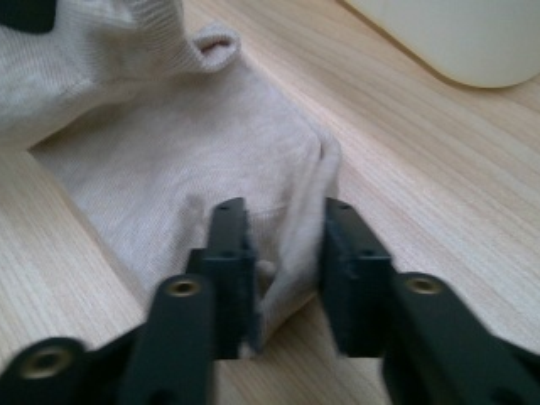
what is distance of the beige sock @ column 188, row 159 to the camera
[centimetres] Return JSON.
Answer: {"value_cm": 11.8}
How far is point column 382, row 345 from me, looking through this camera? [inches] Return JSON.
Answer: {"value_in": 2.7}
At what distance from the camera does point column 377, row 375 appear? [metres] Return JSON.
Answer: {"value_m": 0.103}
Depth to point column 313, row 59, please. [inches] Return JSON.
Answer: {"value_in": 6.2}
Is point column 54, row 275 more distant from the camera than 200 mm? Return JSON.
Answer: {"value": false}
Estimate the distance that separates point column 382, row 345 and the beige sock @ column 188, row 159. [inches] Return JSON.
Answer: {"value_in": 3.1}
